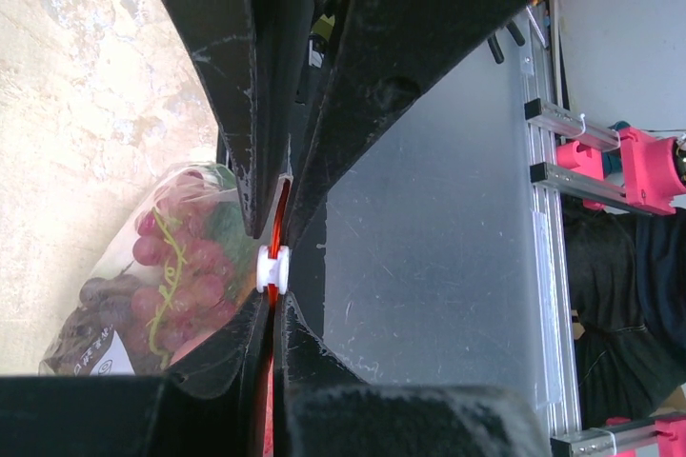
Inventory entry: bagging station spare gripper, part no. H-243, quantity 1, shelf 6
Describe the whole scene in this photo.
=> Black gripper jaws reach into view from the top and bottom, meeting around a small white piece with a red strip running through it. On the left, a clear bag printed with pictures of grapes lies on a pale, mottled surface. On the right are a grey translucent panel, metal rails with bright pink parts, and someone in dark clothing.
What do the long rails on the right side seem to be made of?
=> They seem to be made of metal, probably aluminium.
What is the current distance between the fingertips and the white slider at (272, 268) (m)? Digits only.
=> 0.021
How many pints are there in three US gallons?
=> There are 24 US pints in three US gallons.
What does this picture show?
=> It shows a close-up view of black gripper jaws at a small white piece on a red strip, next to a clear bag printed with grapes.
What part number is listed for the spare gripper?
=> H-243
